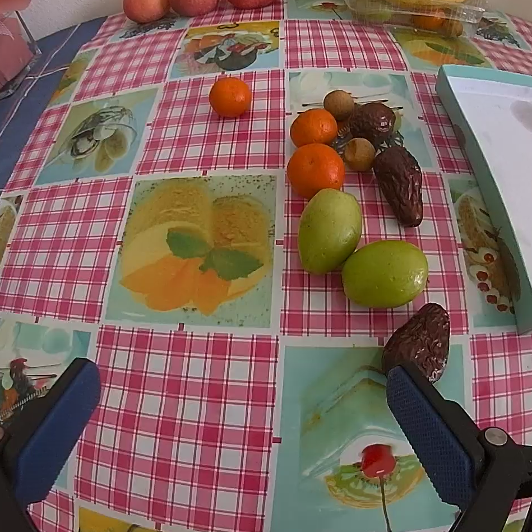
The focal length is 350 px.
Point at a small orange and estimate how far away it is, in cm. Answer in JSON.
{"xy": [314, 167], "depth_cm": 21.0}
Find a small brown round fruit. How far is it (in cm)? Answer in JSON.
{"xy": [357, 152], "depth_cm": 22.0}
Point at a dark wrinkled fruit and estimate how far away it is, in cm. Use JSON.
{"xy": [423, 339], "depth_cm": 15.8}
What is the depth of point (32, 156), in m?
0.32
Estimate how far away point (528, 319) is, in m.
0.16
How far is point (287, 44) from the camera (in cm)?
31.2
